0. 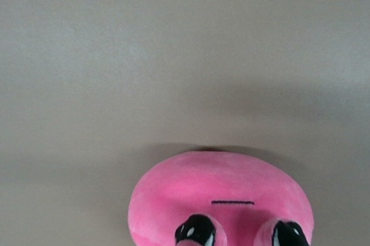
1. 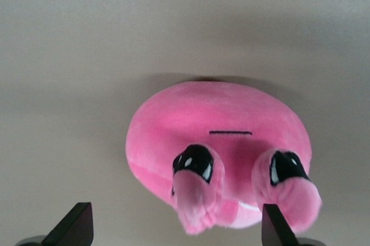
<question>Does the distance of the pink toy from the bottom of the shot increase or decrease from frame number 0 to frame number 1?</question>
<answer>Increase</answer>
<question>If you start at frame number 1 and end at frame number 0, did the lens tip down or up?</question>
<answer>Up</answer>
